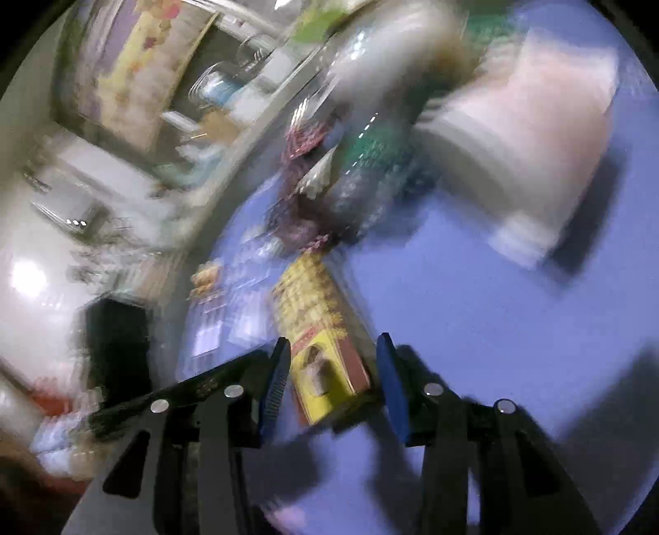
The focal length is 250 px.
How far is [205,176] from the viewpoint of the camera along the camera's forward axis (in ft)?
3.472

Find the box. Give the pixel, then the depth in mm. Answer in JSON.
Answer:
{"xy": [321, 354], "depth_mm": 145}

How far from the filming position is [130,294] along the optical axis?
3.304 ft

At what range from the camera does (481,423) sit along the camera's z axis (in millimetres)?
60

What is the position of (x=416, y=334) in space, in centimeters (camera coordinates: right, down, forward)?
(4.6, 2.9, 13.0)

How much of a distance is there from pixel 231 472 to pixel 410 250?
5.88 inches

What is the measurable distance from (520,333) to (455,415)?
0.178ft

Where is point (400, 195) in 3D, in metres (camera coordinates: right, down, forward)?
(0.053, -0.067, 0.183)

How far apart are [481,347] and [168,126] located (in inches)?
67.63

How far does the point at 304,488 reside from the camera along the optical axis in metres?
0.140

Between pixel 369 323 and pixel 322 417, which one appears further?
pixel 369 323

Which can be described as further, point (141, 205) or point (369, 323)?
point (141, 205)

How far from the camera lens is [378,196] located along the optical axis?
16.5 cm

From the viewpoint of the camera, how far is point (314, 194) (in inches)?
7.25

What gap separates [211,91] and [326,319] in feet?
4.352

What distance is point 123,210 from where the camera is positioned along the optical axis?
1289mm

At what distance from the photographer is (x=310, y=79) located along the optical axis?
0.477 m

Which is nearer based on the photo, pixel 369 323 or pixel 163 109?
pixel 369 323
